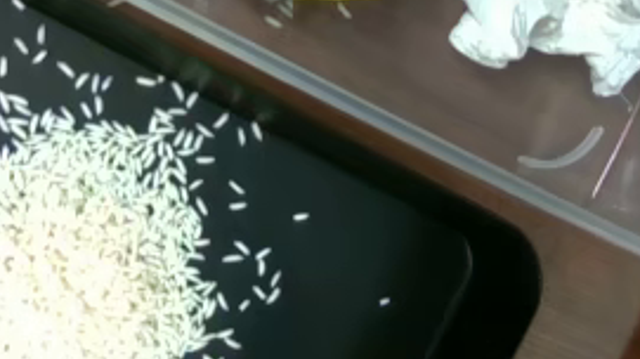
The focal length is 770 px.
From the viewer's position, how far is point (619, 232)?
21.5 centimetres

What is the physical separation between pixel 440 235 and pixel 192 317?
0.095 metres

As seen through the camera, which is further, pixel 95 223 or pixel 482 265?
pixel 482 265

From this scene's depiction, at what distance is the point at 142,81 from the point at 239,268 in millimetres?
73

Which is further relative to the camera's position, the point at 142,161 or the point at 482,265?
the point at 482,265

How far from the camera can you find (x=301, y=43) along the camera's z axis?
0.901 feet

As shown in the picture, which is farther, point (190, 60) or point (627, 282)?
point (627, 282)

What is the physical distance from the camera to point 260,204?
0.277 metres

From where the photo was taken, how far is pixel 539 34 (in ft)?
0.895

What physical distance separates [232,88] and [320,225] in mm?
59

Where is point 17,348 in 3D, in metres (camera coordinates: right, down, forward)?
(-0.099, 0.056, 0.268)

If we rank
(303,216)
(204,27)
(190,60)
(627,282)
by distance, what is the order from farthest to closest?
(627,282) → (303,216) → (190,60) → (204,27)

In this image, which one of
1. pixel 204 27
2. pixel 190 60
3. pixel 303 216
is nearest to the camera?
pixel 204 27

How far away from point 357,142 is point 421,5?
0.057 m

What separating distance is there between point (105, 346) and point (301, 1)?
0.449ft

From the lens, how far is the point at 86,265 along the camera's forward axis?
10.58 inches

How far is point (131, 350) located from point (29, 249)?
1.90 inches

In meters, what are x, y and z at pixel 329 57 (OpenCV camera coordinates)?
(0.004, -0.044, 0.277)

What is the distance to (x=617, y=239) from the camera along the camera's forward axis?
0.702 ft

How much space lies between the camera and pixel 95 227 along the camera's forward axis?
0.268 meters

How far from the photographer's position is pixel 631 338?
0.313 metres

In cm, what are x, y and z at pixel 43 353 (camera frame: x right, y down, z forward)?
(-9.1, 5.8, 27.0)

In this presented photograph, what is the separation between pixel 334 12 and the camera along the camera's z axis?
10.84 inches
